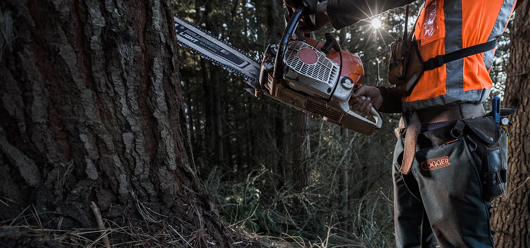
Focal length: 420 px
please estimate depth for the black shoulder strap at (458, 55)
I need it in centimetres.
Approximately 161 cm.

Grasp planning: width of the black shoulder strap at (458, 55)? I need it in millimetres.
Approximately 35 mm.

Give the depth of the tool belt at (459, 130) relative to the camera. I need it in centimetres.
Approximately 161 cm.

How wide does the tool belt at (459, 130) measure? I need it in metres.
Approximately 0.45 m.

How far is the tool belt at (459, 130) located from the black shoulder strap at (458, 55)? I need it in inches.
Approximately 12 in.

